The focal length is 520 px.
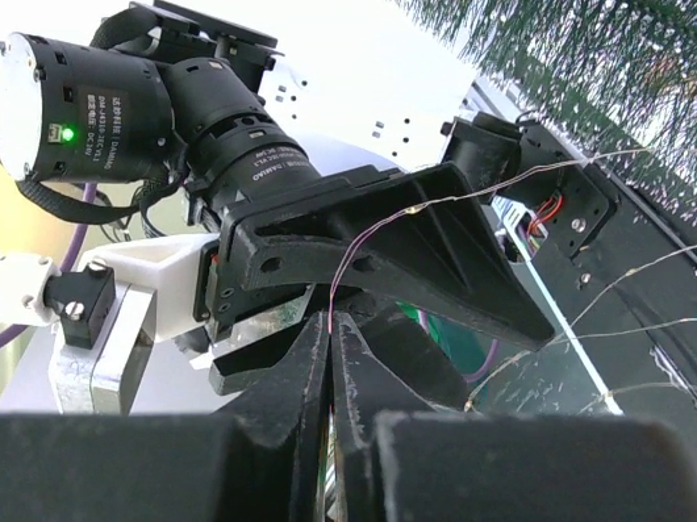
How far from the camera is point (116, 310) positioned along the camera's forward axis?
173 millimetres

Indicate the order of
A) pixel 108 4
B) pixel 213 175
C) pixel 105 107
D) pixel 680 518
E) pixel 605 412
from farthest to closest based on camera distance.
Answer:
1. pixel 108 4
2. pixel 605 412
3. pixel 213 175
4. pixel 105 107
5. pixel 680 518

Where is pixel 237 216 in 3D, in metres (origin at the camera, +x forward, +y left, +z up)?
(0.164, 0.036, 0.014)

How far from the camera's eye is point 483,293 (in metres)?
0.197

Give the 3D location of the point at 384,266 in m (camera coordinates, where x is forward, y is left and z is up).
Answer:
(0.180, -0.012, -0.002)

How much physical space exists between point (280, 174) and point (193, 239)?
1.85 inches

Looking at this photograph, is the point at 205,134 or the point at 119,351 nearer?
the point at 119,351

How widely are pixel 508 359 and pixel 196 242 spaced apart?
1.533 ft

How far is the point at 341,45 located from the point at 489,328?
662mm

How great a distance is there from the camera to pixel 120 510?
0.029 m

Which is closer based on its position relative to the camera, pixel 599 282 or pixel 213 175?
pixel 213 175

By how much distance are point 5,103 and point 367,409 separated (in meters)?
0.195

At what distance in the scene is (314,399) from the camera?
0.278 ft

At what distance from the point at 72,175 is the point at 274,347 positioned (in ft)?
0.356

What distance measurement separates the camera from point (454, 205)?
0.666 feet

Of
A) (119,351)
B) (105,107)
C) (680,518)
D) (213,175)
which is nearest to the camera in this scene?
(680,518)

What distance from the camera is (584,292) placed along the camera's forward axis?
49.6 cm

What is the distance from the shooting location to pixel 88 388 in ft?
0.535

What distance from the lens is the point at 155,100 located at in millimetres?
213

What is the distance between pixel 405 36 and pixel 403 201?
0.647 meters

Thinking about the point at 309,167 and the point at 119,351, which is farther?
the point at 309,167

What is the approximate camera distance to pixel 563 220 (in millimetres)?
542

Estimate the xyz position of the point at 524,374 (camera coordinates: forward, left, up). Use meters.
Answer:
(0.550, -0.186, -0.120)
